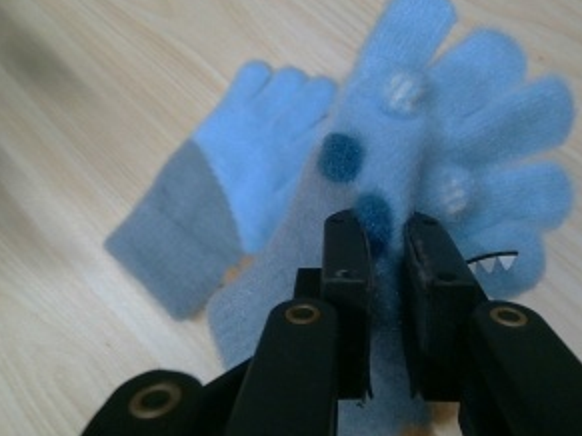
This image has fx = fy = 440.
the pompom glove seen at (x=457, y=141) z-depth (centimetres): 9
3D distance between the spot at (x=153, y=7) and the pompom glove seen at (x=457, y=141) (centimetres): 23
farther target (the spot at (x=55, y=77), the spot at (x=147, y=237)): spot at (x=55, y=77)
